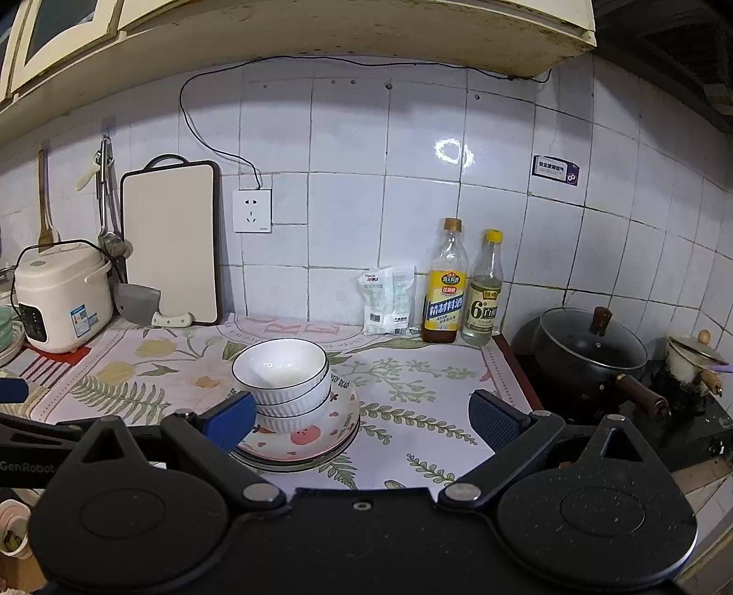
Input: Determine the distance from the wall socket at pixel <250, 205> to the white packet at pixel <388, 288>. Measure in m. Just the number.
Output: 0.346
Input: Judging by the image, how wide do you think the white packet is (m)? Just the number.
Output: 0.104
